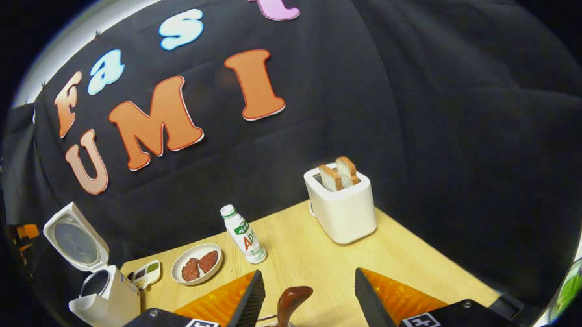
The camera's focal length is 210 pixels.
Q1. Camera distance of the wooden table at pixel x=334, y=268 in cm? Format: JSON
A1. {"result_cm": 39.4}

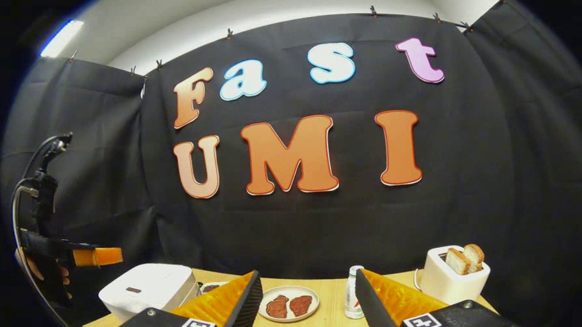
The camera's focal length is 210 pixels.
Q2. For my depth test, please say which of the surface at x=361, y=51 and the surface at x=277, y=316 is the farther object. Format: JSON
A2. {"result": "surface at x=361, y=51"}

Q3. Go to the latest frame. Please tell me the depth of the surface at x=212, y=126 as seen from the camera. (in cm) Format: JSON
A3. {"result_cm": 87.0}

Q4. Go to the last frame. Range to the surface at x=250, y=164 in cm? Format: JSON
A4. {"result_cm": 81.9}

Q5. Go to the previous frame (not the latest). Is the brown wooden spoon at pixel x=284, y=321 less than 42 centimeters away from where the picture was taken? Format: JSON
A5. {"result": true}

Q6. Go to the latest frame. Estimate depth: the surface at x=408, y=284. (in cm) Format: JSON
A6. {"result_cm": 49.3}

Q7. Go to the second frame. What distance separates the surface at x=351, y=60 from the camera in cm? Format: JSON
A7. {"result_cm": 72.8}

